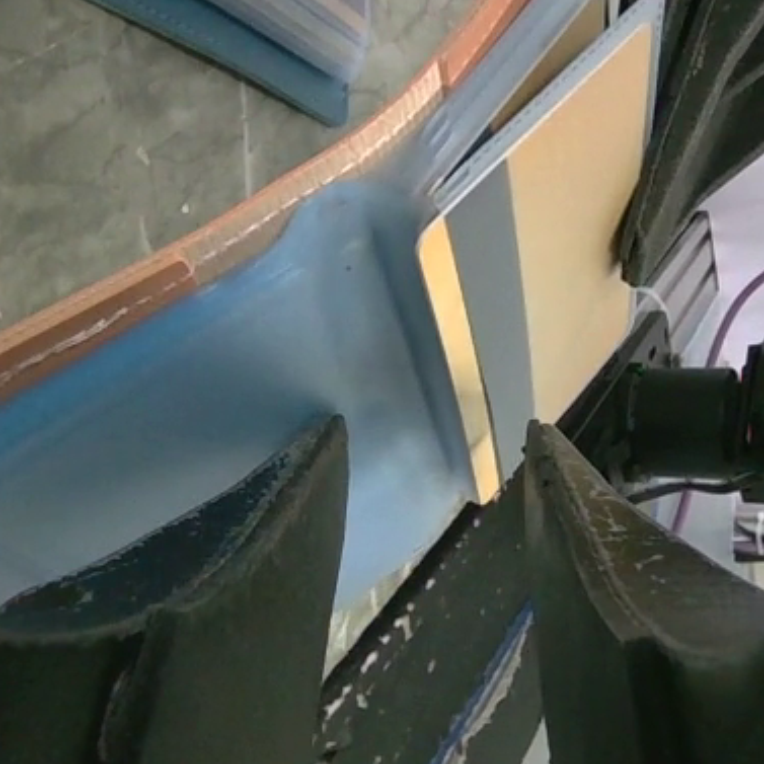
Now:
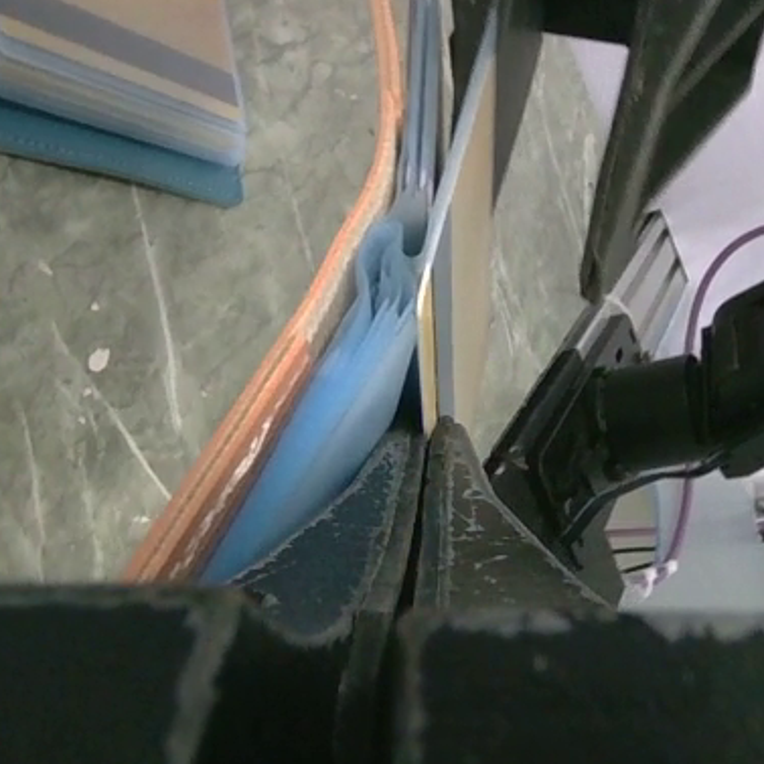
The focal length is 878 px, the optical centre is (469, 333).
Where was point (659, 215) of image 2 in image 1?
[705, 217]
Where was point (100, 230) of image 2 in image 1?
[203, 124]
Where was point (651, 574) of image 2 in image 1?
hidden
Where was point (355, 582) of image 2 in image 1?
on the gripper
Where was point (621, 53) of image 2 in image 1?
hidden
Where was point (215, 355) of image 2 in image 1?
hidden
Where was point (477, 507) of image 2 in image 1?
on the gripper
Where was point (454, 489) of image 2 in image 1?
on the gripper
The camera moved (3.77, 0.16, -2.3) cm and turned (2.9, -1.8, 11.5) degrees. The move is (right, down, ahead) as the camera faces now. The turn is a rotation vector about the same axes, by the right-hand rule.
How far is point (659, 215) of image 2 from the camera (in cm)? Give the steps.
In image 1: (705, 217)
Lens distortion: small
Without the rotation = (705, 217) rotated by (-2.9, 1.8, -11.5) degrees = (709, 213)
Shift in x = 709 - 659 = 50 px
Pixels from centre = 709 - 469 = 240 px
Depth = (focal length · move right - pixels from centre · move ahead) / shift = (878 · 3.77 - 240 · (-2.3)) / 50 = (3310.06 - (-552)) / 50 = 3862.06 / 50 = 77.2 cm
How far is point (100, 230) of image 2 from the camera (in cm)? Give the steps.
In image 1: (203, 124)
Lens distortion: small
Without the rotation = (203, 124) rotated by (-2.9, 1.8, -11.5) degrees = (204, 225)
Shift in x = 204 - 100 = 104 px
Pixels from centre = 204 - 469 = -265 px
Depth = (focal length · move right - pixels from centre · move ahead) / shift = (878 · 3.77 - (-265) · (-2.3)) / 104 = (3310.06 - 609.5) / 104 = 2700.56 / 104 = 26.0 cm
